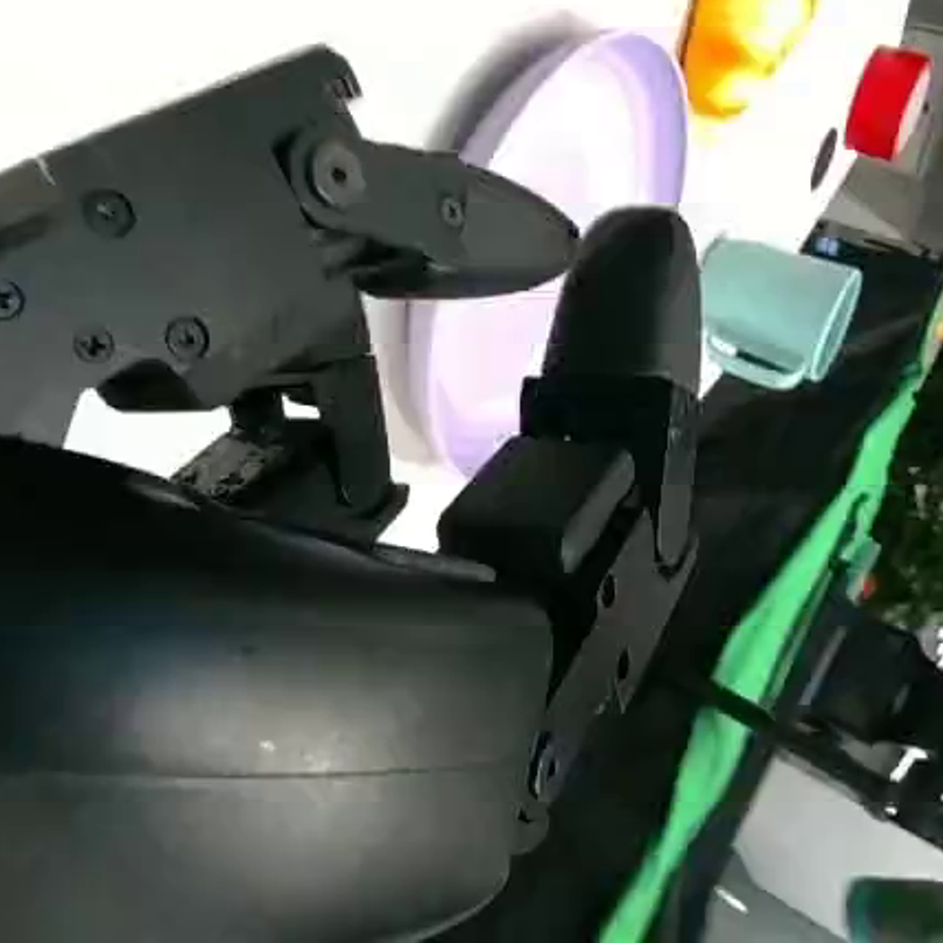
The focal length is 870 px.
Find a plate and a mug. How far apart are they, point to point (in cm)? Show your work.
Plate: at (587, 131), depth ~ 37.1 cm
Mug: at (785, 316), depth ~ 55.9 cm
Difference across the image ~ 14.5 cm
Depth difference = 55.9 - 37.1 = 18.8 cm
Straight-line distance = sqrt(difference across the image**2 + depth difference**2) = sqrt(14.5**2 + 18.8**2) = 23.7 cm
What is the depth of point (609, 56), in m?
0.345
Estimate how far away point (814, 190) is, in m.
0.788
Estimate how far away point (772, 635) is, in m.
0.990
